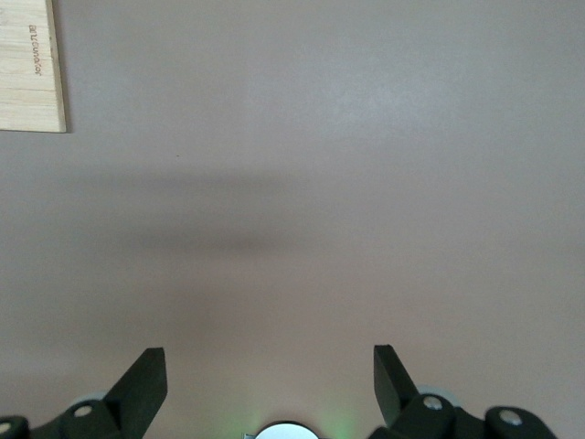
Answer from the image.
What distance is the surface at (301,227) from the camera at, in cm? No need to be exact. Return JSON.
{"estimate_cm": 60}
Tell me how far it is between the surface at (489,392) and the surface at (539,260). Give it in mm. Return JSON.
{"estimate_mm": 273}
